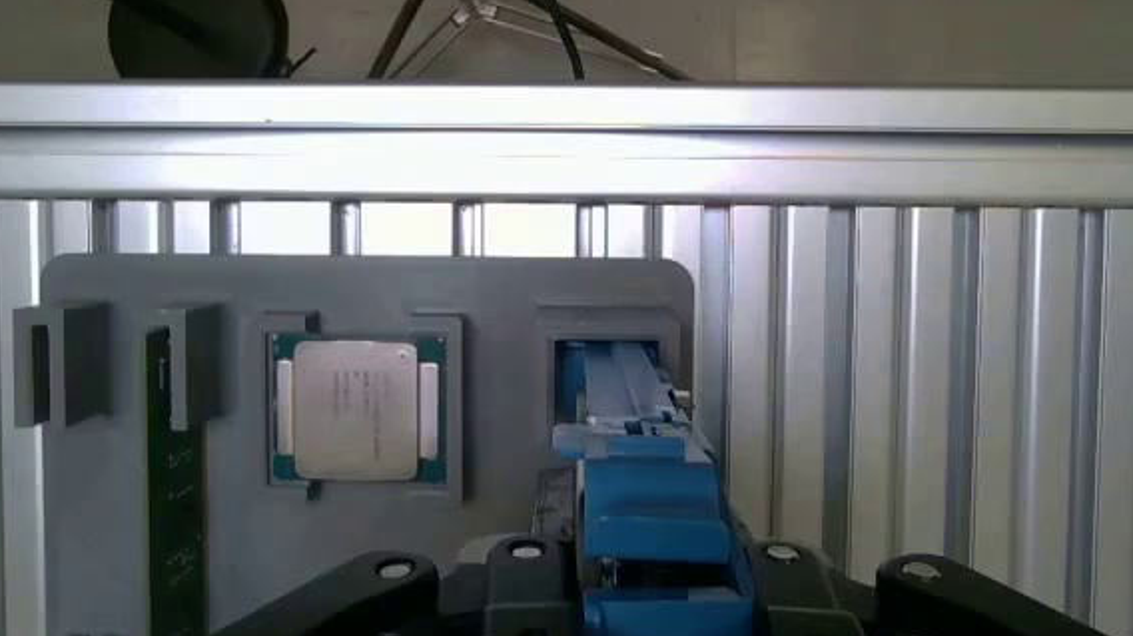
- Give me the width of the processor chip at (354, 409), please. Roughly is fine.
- 0.04 metres.
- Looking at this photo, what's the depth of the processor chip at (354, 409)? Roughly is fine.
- 0.23 metres.
